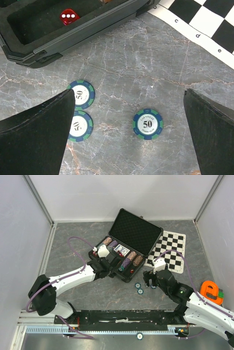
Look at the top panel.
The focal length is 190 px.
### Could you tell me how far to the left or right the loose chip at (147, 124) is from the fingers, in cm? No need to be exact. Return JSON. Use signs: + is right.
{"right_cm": 2}

